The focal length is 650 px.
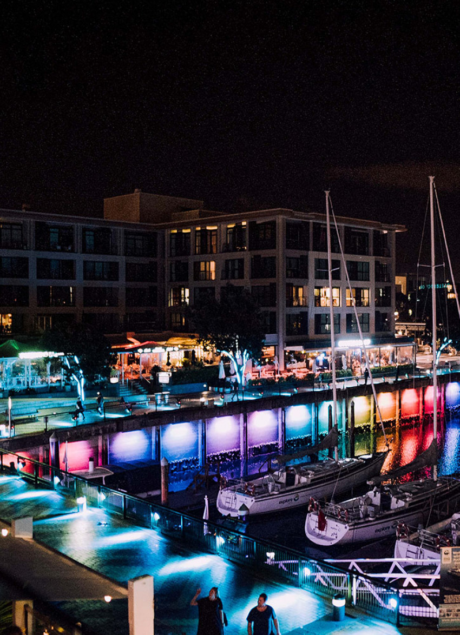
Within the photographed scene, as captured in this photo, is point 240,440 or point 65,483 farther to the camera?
point 240,440

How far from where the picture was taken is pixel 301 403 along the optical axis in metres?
50.2

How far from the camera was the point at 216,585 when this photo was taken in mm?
15383

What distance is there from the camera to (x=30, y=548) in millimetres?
13844

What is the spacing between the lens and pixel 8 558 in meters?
13.2

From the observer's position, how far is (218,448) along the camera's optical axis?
45.5 m

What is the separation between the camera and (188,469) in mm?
42188

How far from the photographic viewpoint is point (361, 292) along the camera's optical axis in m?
74.6

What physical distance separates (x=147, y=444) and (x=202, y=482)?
5775 millimetres

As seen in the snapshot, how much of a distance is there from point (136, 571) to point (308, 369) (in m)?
51.8

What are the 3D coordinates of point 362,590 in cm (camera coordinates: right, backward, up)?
(292, -1419, -601)

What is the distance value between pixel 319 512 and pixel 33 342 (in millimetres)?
30786

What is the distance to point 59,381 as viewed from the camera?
4934cm

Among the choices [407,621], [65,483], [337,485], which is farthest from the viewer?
[337,485]

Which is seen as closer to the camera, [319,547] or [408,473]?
[319,547]

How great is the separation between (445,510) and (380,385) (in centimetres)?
2586

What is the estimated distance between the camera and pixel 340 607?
13.7 metres

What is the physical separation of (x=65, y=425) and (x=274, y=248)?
34.1 meters

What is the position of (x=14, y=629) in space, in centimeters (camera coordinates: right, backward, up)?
(-332, -996, -481)

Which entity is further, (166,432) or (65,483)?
(166,432)

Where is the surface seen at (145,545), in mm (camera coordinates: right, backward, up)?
(-2318, -17797, -6282)

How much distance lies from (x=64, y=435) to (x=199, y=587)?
905 inches

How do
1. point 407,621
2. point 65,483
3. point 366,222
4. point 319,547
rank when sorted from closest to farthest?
point 407,621 < point 65,483 < point 319,547 < point 366,222
